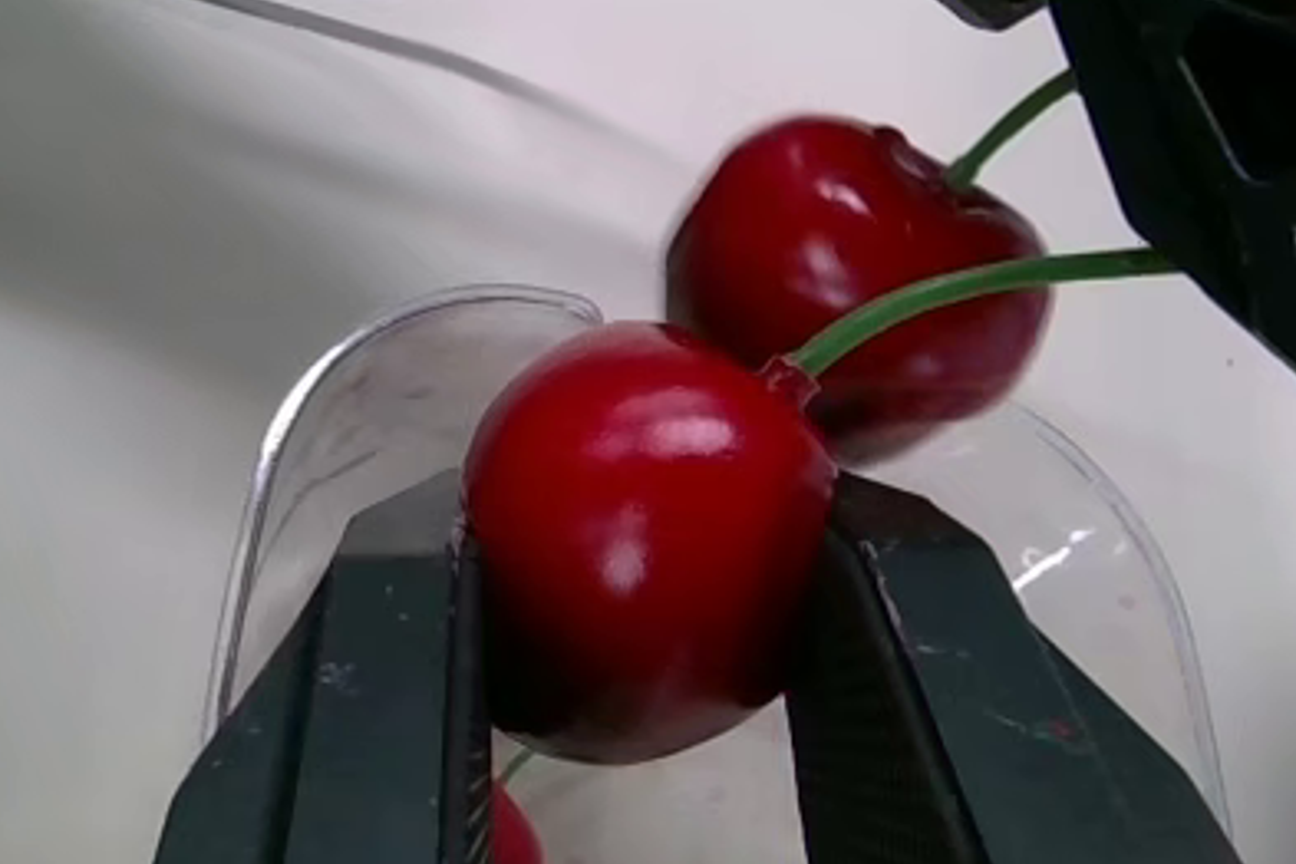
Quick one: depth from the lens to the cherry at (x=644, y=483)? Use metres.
Approx. 0.080 meters.
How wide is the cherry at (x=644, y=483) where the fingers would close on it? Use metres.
Approx. 0.022 meters.
